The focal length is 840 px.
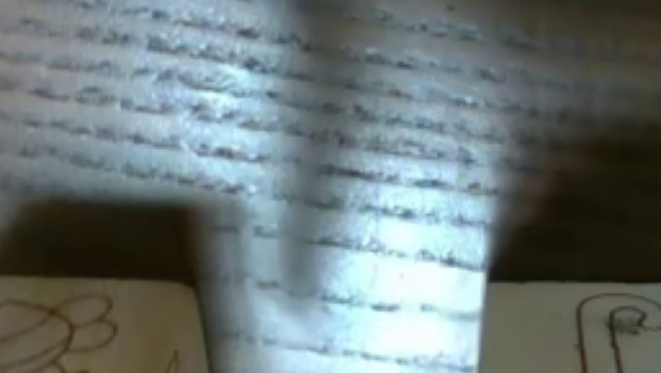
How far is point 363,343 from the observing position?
0.111m

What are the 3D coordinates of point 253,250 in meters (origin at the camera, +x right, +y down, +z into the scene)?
(-0.009, 0.008, 0.106)

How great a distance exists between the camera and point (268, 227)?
10.4cm

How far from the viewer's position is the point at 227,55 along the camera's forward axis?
0.306 ft

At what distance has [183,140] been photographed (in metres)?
0.099

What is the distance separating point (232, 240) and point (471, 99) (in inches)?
1.37

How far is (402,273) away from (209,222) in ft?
0.079

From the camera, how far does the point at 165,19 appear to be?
0.302ft

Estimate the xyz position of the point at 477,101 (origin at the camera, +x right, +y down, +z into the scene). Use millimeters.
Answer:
(16, -9, 90)

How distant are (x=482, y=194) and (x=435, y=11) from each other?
22mm

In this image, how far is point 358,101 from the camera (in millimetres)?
93

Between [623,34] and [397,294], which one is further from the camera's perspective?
[397,294]

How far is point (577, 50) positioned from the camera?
0.280 ft

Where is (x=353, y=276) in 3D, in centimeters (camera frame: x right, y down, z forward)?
(0.3, 1.1, 10.5)

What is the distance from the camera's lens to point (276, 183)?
0.100m

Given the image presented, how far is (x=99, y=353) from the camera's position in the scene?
0.330 ft

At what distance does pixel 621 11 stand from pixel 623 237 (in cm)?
2.8
